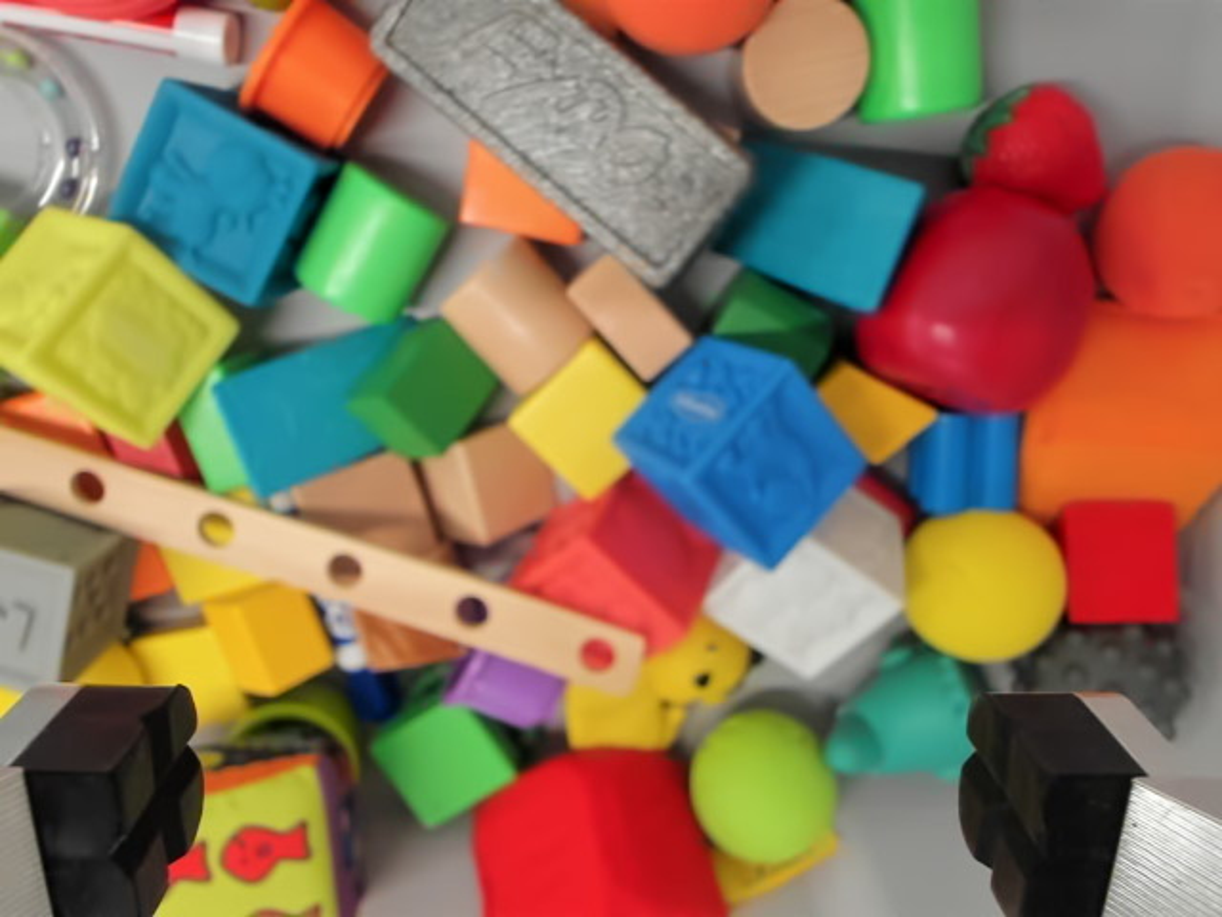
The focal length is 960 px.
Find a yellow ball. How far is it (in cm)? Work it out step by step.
Pixel: (986, 572)
Endpoints: (987, 512), (987, 661)
Apparent span = 661 − 512 = 149 px
True span ≈ 5.7 cm
Depth = focal length × true span / apparent span = 960 × 5.7 / 149 = 36.7 cm
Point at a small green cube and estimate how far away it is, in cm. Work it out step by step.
Pixel: (426, 392)
Endpoints: (379, 439), (470, 348)
Apparent span = √((470 − 379)² + (439 − 348)²) = 129 px
True span ≈ 4.8 cm
Depth = focal length × true span / apparent span = 960 × 4.8 / 129 = 35.7 cm
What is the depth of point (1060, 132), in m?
0.332
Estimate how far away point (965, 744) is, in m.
0.383
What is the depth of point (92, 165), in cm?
36.4
